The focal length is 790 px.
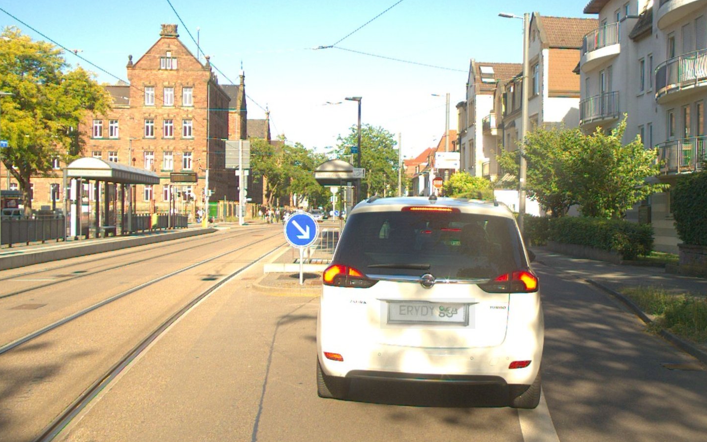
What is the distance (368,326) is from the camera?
19.4ft

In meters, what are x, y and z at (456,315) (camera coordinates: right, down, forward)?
(0.75, 0.66, 5.81)

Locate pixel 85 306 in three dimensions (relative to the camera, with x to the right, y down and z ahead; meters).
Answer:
(-4.26, 1.30, 12.94)

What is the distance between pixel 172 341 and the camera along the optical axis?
9476mm

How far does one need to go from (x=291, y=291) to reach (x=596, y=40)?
1053 inches

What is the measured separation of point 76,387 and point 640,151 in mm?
30892

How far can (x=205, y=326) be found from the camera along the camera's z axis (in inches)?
422

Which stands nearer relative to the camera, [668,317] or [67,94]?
[668,317]

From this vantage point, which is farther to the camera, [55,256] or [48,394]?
[55,256]

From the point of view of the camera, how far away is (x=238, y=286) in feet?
52.7

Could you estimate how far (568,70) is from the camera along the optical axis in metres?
49.2

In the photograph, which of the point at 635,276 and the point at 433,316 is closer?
the point at 433,316

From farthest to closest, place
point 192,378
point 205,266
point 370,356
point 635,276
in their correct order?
point 205,266 > point 635,276 > point 192,378 > point 370,356

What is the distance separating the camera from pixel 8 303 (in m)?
13.4

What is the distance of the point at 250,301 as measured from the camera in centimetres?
1349

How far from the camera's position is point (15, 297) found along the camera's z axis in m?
14.3

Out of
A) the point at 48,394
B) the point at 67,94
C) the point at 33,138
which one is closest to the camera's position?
the point at 48,394

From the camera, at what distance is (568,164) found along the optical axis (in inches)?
1183

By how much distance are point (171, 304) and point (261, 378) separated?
6.06 m

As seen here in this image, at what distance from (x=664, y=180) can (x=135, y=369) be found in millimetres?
26332

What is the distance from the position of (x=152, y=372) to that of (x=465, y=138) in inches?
2624

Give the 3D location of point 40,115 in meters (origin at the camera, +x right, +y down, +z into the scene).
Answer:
(-20.54, -6.59, 53.28)

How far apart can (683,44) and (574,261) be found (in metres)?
9.67
